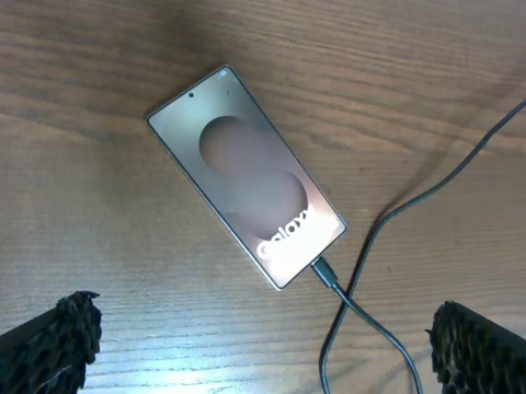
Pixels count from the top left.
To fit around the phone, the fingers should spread 77 mm.
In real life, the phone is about 160 mm long.
